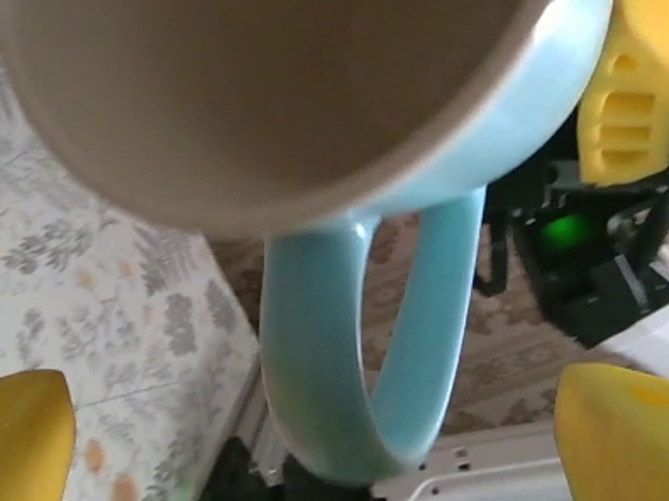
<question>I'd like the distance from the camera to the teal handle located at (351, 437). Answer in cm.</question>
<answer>Roughly 8.3 cm</answer>
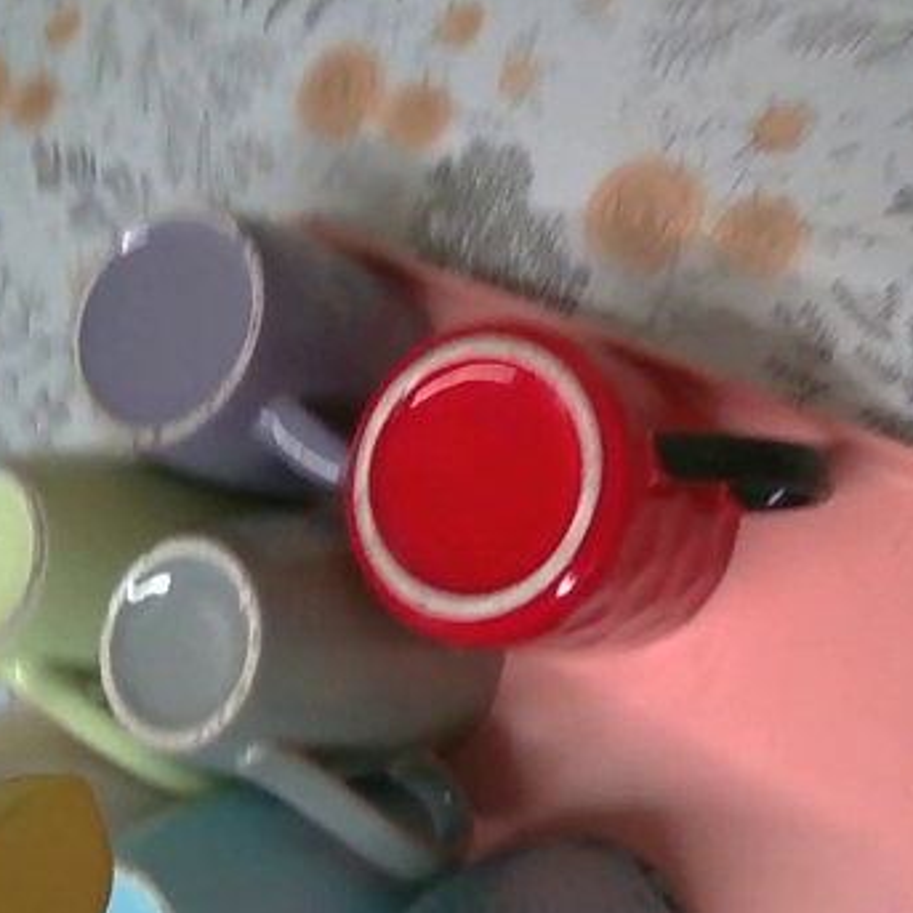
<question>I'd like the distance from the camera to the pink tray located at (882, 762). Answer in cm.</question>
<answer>Roughly 28.8 cm</answer>
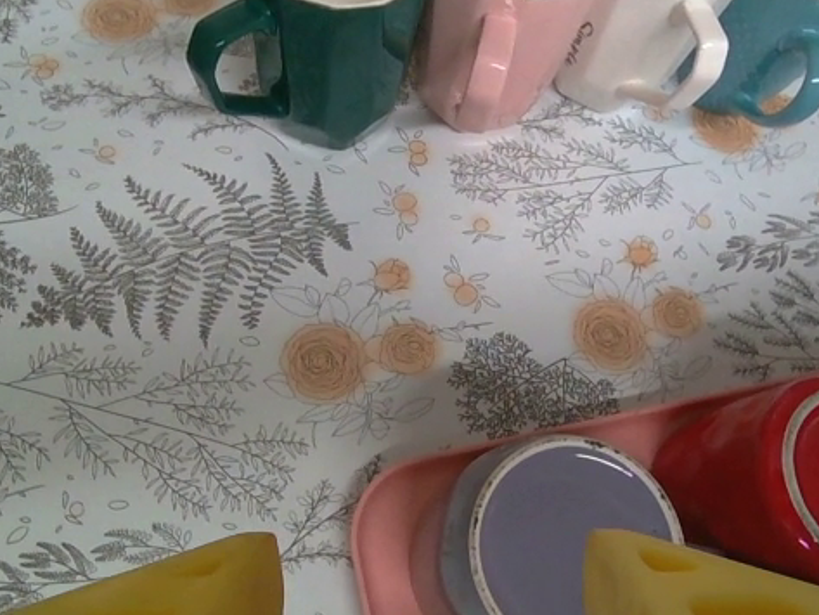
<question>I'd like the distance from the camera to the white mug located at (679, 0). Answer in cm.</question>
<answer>Roughly 31.0 cm</answer>
